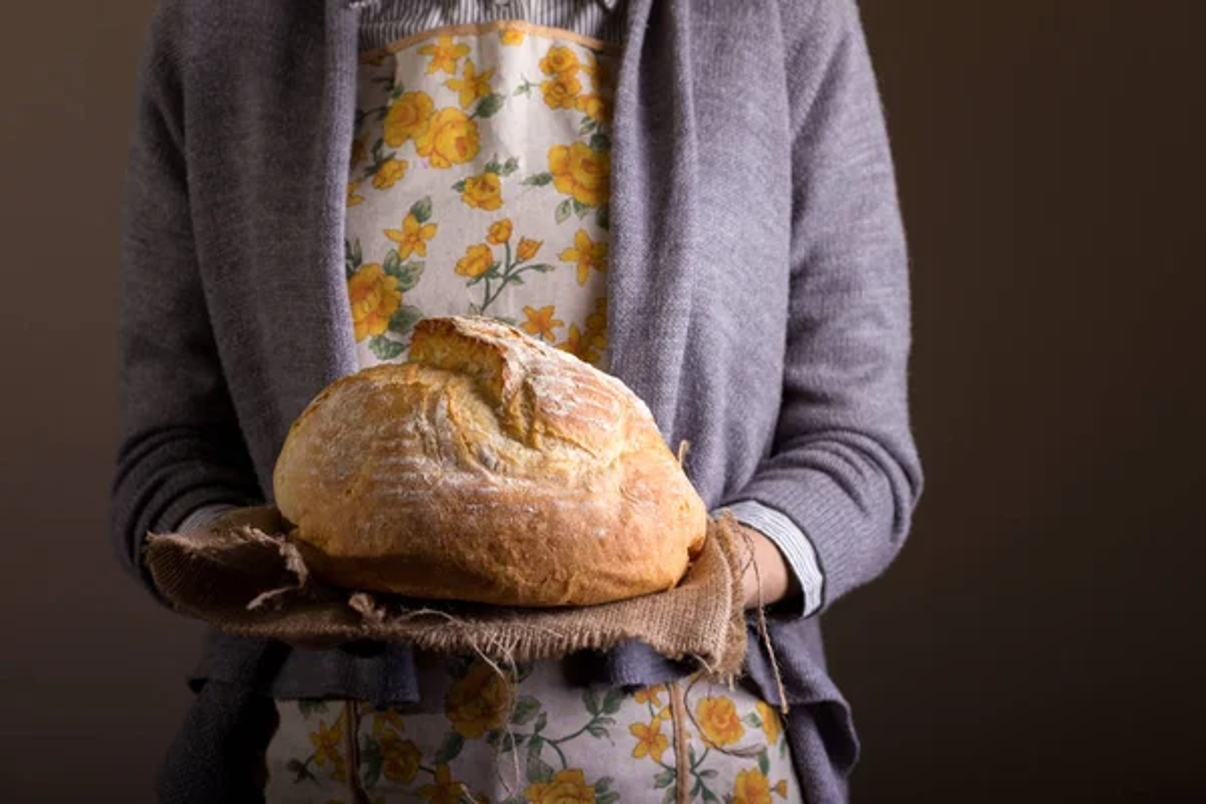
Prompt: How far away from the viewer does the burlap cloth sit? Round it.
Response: I'd estimate 1.1 m.

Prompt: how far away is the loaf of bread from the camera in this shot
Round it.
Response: Looks like 1.2 m.

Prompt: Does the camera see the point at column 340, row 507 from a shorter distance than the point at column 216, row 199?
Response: yes

